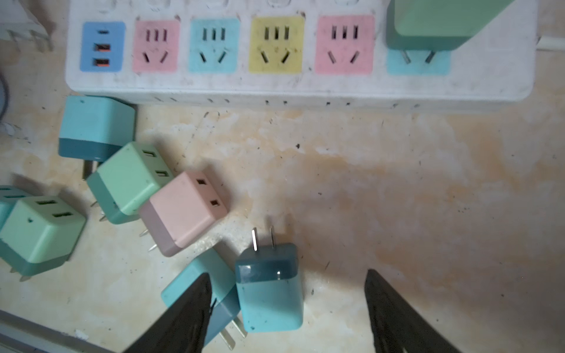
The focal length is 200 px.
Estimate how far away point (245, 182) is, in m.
0.16
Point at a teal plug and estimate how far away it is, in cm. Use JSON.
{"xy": [267, 276], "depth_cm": 12.7}
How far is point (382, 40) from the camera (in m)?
0.12
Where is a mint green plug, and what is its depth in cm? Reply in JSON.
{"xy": [57, 226], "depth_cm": 15.3}
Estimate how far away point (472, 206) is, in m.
0.14
